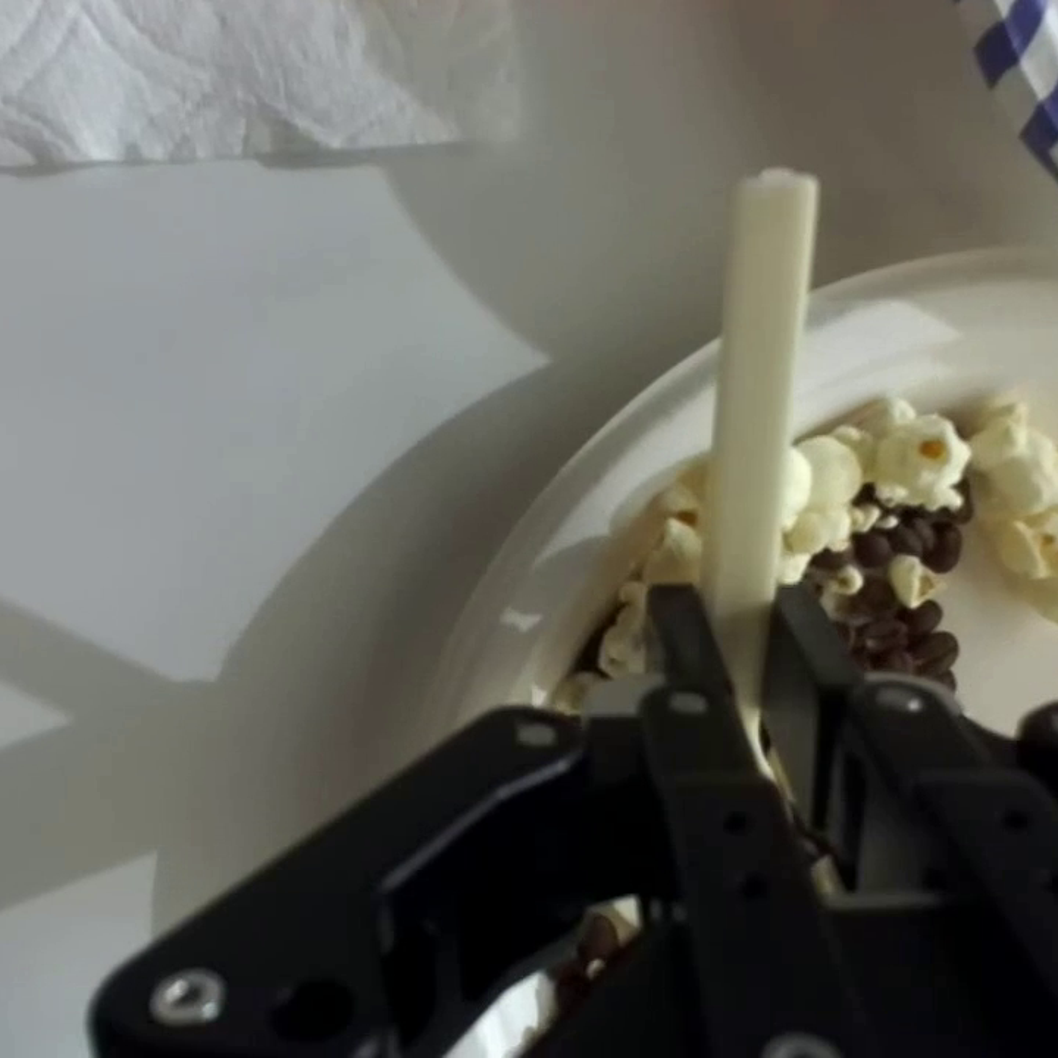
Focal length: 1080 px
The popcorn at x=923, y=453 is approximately 15 millimetres in width.
